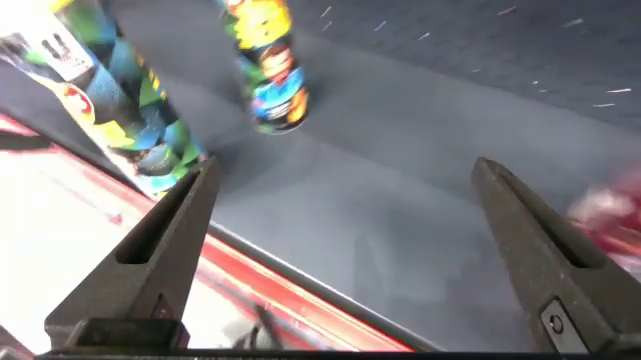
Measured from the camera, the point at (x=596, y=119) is 0.350 m away.
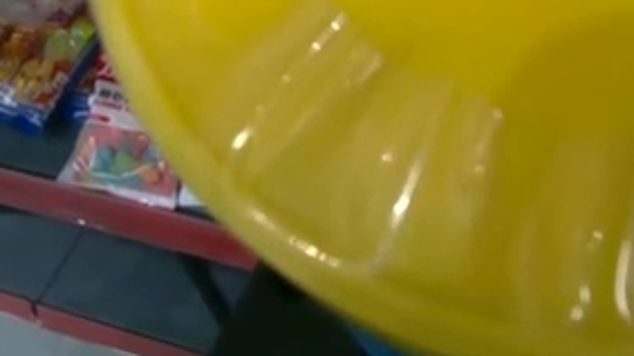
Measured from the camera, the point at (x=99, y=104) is 0.818 m away.
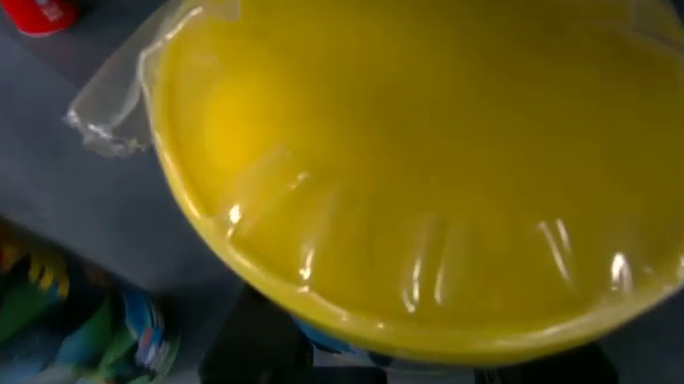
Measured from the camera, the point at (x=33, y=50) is 0.437 m away.
